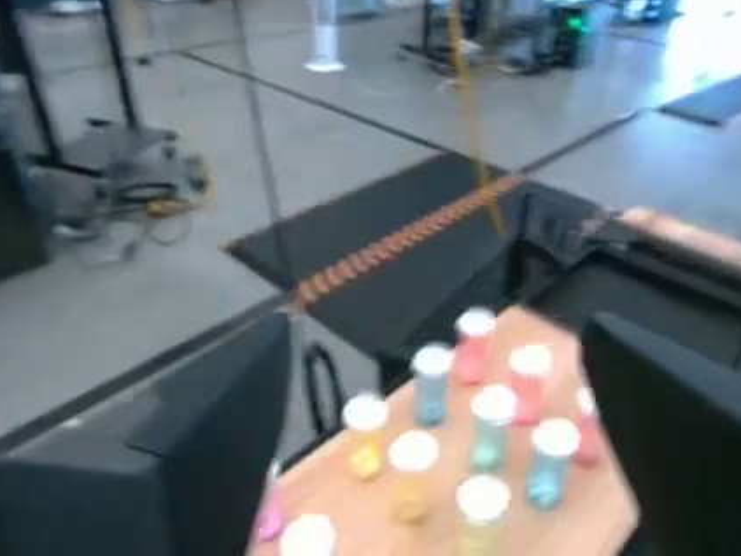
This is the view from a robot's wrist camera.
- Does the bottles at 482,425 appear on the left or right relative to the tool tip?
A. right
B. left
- A.
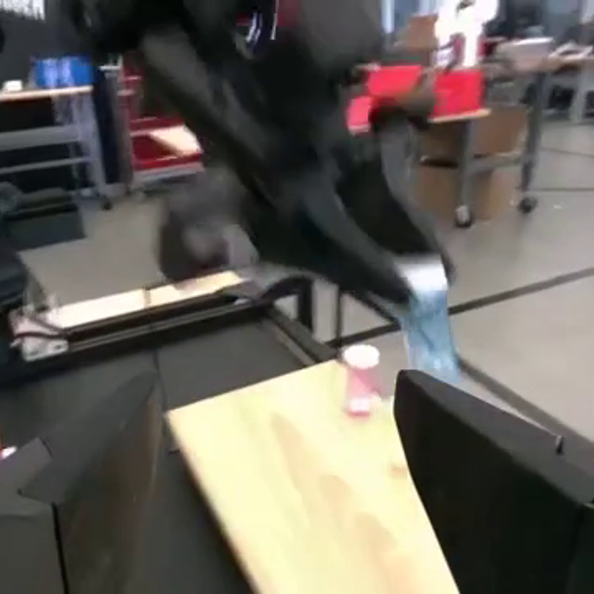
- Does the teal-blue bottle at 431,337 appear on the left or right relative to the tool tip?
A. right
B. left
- A.
